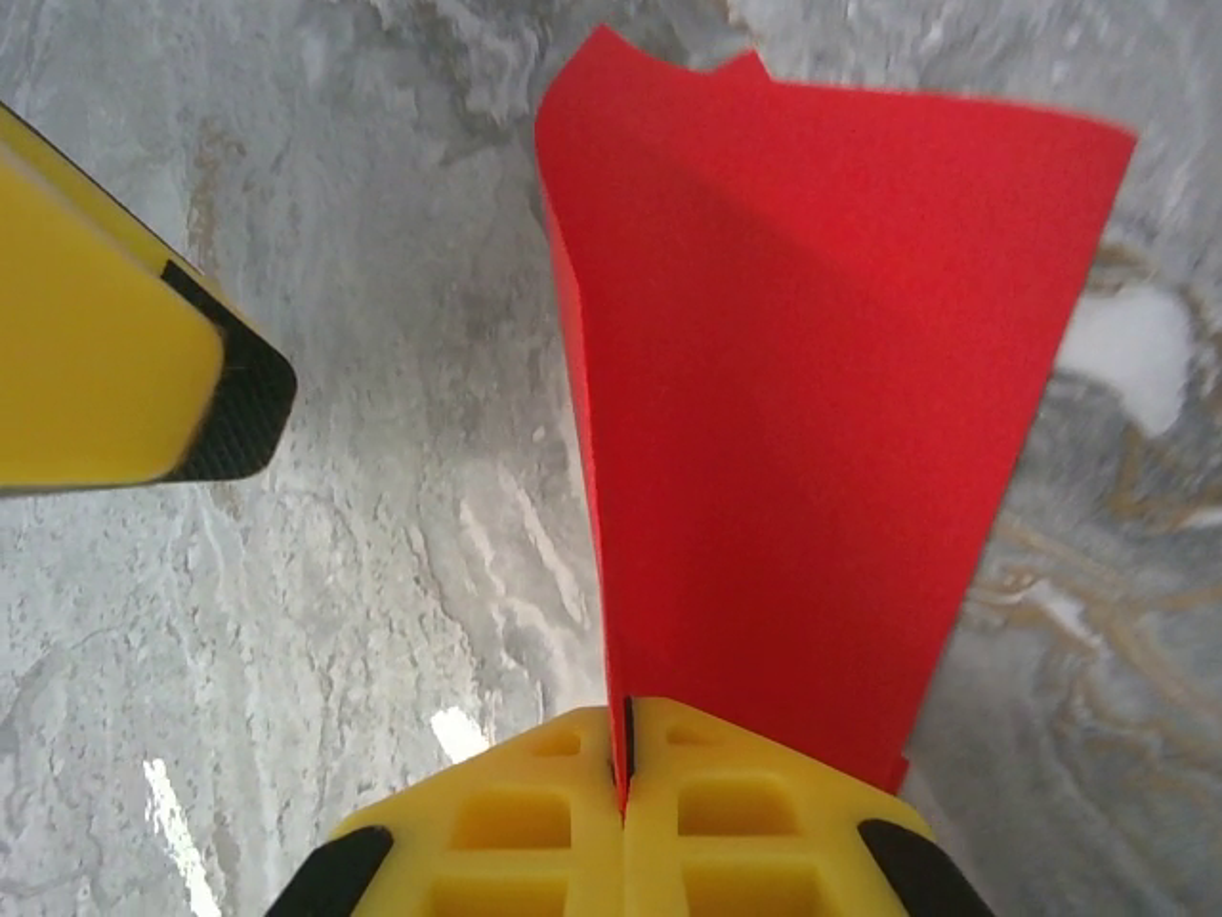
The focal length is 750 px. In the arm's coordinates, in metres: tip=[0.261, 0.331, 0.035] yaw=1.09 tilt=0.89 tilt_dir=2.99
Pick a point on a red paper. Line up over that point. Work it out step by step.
Red paper: pixel (821, 285)
Going straight down, the gripper lands at: (669, 743)
Gap right in the picture ≈ 0.031 m
Gap up in the picture ≈ 0.067 m
Picture right, in the arm's axes = (cos(yaw), sin(yaw)) = (cos(1.09), sin(1.09)) = (0.462, 0.887)
Picture up, in the arm's axes = (-sin(yaw), cos(yaw)) = (-0.887, 0.462)
Move = gap right × picture right + gap up × picture up = 0.031 × (0.462, 0.887) + 0.067 × (-0.887, 0.462) = (-0.045, 0.058) m
New position = tip + move = (0.261, 0.331) + (-0.045, 0.058) = (0.216, 0.389) m
Length of the move = √((-0.045)² + 0.058²) = 0.073 m
Lined up to begin with (within 0.02 m)? 0.073 ≥ 0.02, so no
